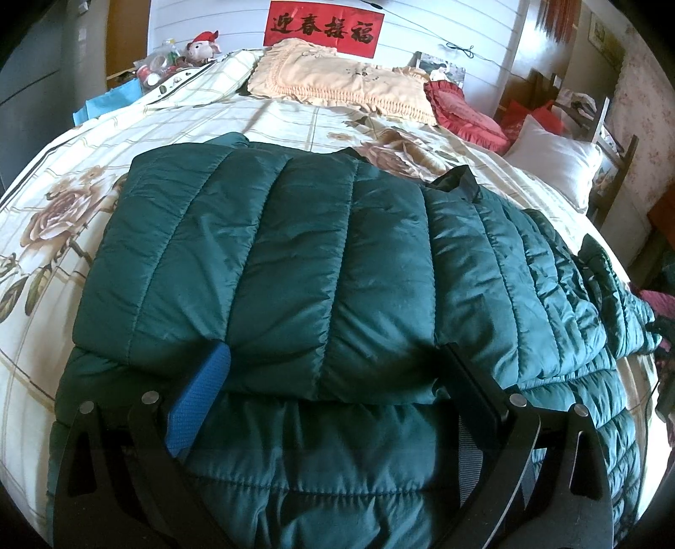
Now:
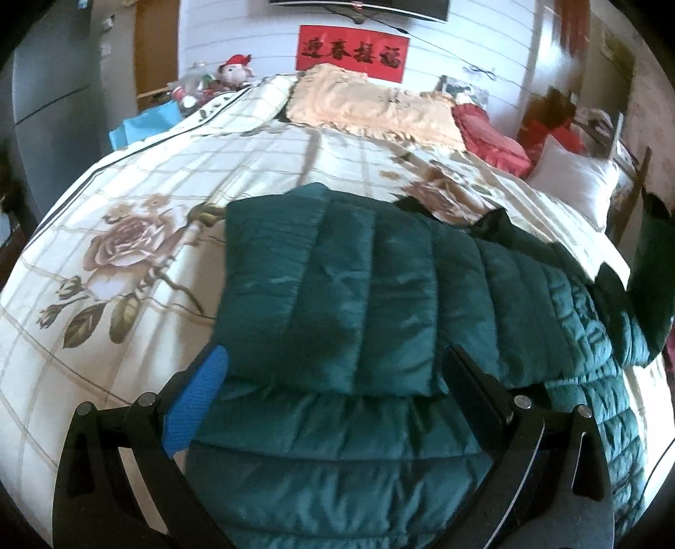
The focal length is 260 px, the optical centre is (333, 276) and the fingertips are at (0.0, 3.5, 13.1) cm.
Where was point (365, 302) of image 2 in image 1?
[239, 268]
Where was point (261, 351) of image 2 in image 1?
[111, 323]
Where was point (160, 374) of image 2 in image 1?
[54, 346]
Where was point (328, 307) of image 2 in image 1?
[192, 273]
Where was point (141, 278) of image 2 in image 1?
[59, 249]
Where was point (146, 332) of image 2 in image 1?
[49, 303]
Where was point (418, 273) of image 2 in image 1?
[318, 222]
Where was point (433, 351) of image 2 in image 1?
[324, 337]
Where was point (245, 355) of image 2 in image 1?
[95, 326]
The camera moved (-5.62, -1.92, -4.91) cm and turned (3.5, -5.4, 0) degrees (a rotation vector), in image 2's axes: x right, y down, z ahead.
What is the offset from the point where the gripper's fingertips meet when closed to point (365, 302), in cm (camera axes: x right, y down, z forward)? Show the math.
Match in image 1: (239, 268)
Lens distortion: small
With the camera's turn undone = (239, 268) rotated by (-3.5, 5.4, 0) degrees = (266, 284)
Disparity in x = 266 - 365 = -99 px
Pixels from centre = 266 - 333 = -67 px
Depth = (focal length * move right - pixels from centre * move ahead) / disparity = (260 * (-5.62) - (-67) * (-4.91)) / (-99) = (-1461.2 - 328.97) / (-99) = -1790.17 / (-99) = 18.1 cm
Right of the camera = (x - centre x) * depth / focal length = (365 - 333) * 18.1 / 260 = 2.2 cm
Down from the camera = (y - centre y) * depth / focal length = (302 - 276) * 18.1 / 260 = 1.8 cm
Offset = (right, down, depth) - fingertips = (2.2, 1.8, 18.1) - (0.0, 3.5, 13.1) = (2.2, -1.7, 5.0) cm
Would the fingertips close on that exact spot? no
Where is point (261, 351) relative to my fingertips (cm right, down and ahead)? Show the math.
Match in image 1: (111, 323)
Lens distortion: too large to triangulate
Depth by eye ≈ 14.8 cm
Right of the camera ≈ -4.3 cm
Down from the camera ≈ 4.5 cm
Offset = (right, down, depth) - fingertips = (-4.3, 4.5, 14.8) - (0.0, 3.5, 13.1) = (-4.3, 1.0, 1.7) cm
Would the fingertips close on that exact spot? maybe
